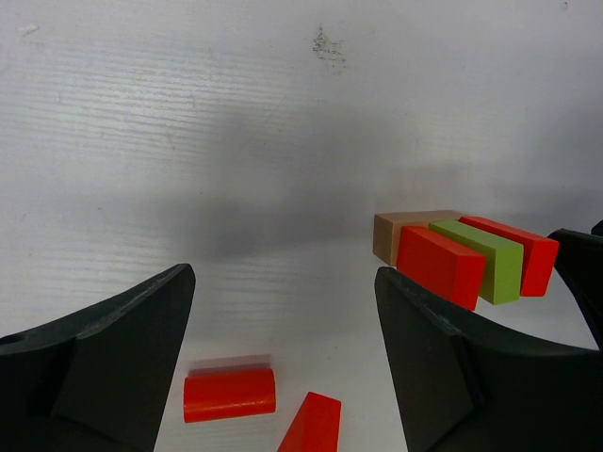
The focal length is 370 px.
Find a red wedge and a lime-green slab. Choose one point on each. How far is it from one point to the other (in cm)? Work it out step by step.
Red wedge: at (311, 428), depth ~ 22.2 cm
Lime-green slab: at (506, 273), depth ~ 15.0 cm
Gap across the image ~ 12.9 cm
Depth gap = 22.2 - 15.0 = 7.2 cm
Straight-line distance = sqrt(gap across the image**2 + depth gap**2) = sqrt(12.9**2 + 7.2**2) = 14.8 cm
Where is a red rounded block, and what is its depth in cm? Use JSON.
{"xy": [229, 394], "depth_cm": 20.0}
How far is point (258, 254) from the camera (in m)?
0.204
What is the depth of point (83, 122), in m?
0.171
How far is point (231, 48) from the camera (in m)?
0.176
